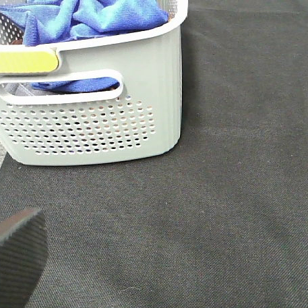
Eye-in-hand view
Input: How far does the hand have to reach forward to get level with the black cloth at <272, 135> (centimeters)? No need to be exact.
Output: 34 centimeters
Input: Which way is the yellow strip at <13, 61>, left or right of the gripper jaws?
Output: Left
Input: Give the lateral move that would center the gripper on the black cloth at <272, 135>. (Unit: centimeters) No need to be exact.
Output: Right: 13 centimeters
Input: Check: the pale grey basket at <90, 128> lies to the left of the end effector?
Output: Yes
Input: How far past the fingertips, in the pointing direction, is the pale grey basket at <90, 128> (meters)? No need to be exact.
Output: 0.27 meters
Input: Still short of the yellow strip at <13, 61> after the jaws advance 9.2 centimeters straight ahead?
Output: Yes
